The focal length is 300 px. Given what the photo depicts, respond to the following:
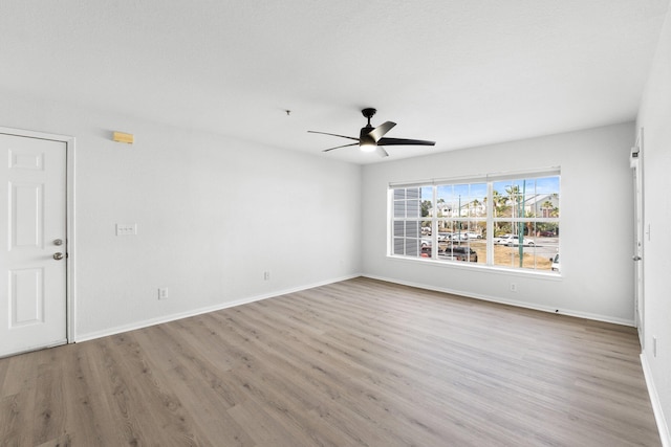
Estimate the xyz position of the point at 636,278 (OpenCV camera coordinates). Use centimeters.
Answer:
(353, 65, 352)

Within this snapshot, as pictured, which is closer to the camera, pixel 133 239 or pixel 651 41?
pixel 651 41

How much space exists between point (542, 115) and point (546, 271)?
231cm

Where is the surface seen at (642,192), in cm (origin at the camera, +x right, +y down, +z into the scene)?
(278, -28, 272)

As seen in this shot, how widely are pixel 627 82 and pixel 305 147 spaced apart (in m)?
3.86

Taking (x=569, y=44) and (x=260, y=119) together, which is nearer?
(x=569, y=44)

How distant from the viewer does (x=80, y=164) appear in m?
3.24

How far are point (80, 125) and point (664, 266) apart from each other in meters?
5.10

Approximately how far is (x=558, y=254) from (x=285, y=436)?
14.2 feet

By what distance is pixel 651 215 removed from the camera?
89.1 inches

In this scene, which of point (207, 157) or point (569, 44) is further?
point (207, 157)

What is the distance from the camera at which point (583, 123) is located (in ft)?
12.1

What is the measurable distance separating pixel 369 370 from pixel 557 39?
2.84 m

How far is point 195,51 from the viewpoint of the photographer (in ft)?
7.15

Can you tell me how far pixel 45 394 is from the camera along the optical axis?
227cm

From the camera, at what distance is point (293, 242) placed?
17.5ft

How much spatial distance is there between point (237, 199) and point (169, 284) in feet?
4.89

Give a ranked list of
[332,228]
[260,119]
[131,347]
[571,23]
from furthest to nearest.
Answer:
[332,228], [260,119], [131,347], [571,23]

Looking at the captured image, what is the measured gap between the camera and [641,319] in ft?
9.95

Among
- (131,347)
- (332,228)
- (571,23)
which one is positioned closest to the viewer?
(571,23)

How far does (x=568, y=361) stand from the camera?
9.05ft

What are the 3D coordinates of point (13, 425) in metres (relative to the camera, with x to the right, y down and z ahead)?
(-2.07, 1.30, 1.93)

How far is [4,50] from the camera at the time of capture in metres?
2.15
